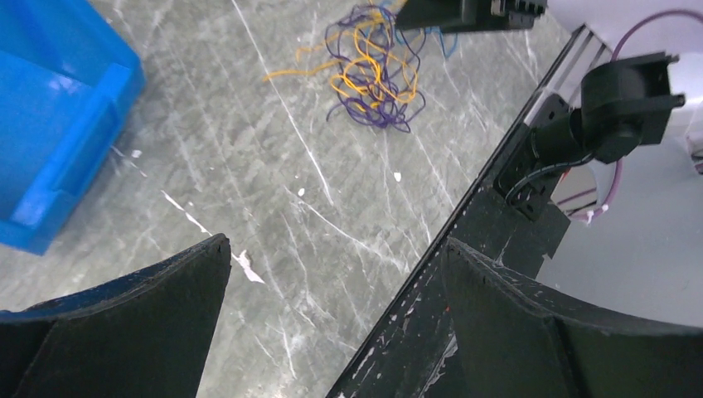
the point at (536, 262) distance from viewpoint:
411 mm
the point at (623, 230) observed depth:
483 mm
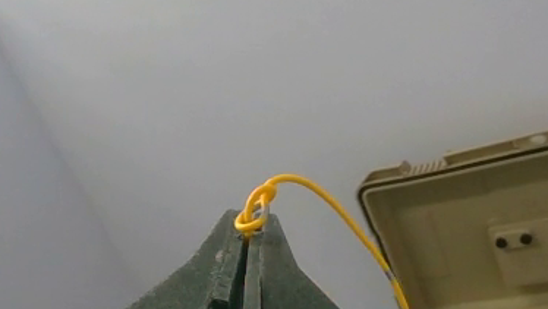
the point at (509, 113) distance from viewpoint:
712 mm
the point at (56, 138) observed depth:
1069 mm
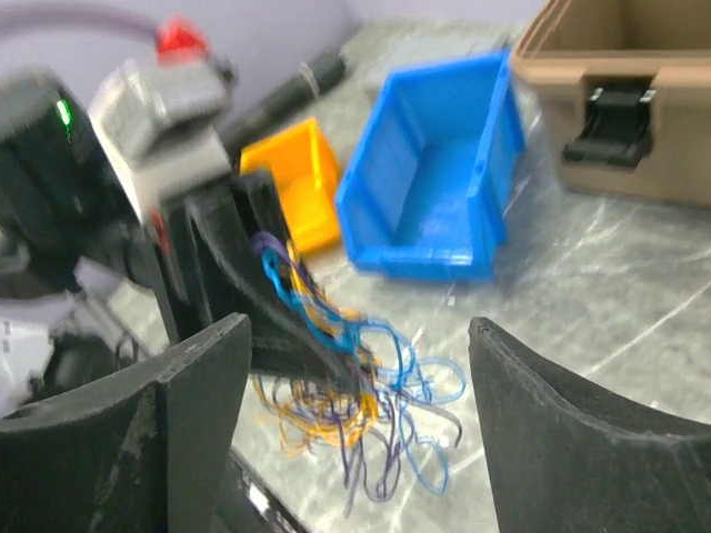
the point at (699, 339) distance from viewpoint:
376 mm
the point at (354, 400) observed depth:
253 mm
